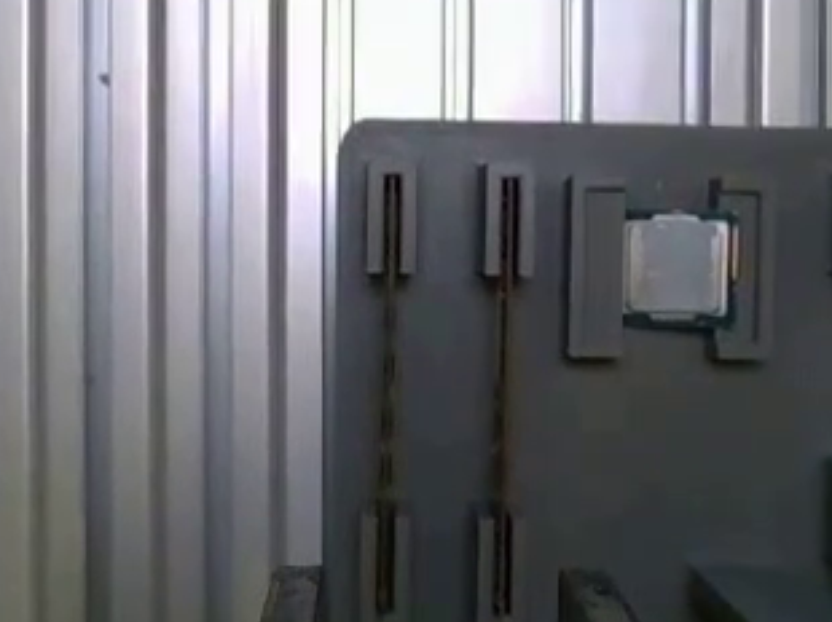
the grey holder distance from viewpoint - 0.319 metres
width (the processor chip) - 0.033 metres
3D distance between the grey holder located at [795, 596] and the processor chip located at [680, 269] - 0.105 metres
